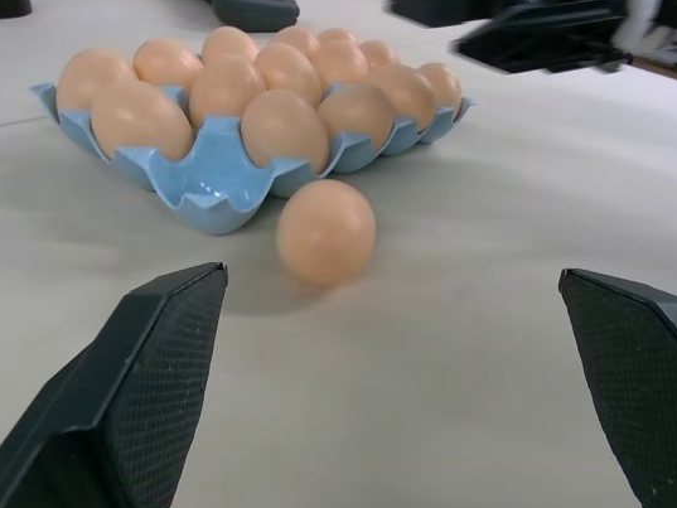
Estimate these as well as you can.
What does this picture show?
A brown egg sits on a pale surface between two dark gripper fingers, with a blue tray of more brown eggs behind it and another dark gripper at the upper right.
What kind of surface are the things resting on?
They are on a smooth, pale, off-white surface.
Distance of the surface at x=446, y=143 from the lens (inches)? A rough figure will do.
Approximately 14 inches.
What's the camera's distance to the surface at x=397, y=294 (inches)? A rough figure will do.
Approximately 8 inches.
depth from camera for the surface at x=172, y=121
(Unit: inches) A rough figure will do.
Approximately 9 inches.
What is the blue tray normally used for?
Holding and protecting eggs
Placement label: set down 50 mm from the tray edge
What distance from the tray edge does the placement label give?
50 mm
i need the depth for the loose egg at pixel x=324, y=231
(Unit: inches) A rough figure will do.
Approximately 7 inches.
